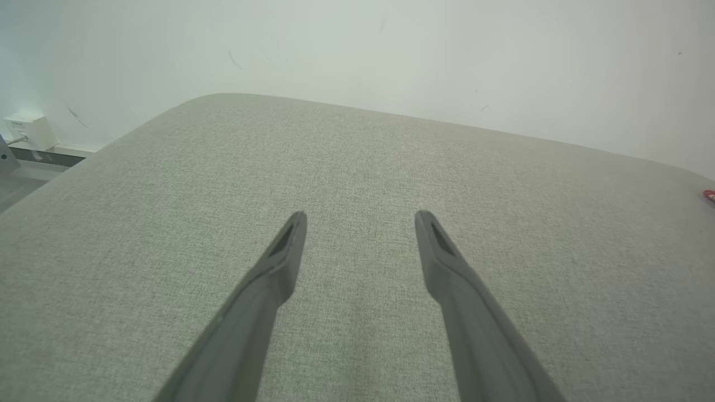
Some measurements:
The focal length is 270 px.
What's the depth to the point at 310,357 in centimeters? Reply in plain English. Its depth is about 16.5cm.
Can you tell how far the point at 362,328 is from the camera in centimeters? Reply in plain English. The depth is 18.0cm.
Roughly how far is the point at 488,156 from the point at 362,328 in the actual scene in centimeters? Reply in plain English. The distance is about 29.4cm.
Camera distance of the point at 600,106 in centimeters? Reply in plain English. 62.2cm.
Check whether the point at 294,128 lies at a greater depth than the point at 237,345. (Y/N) Y
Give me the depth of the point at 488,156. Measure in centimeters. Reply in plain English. It's roughly 36.2cm from the lens.
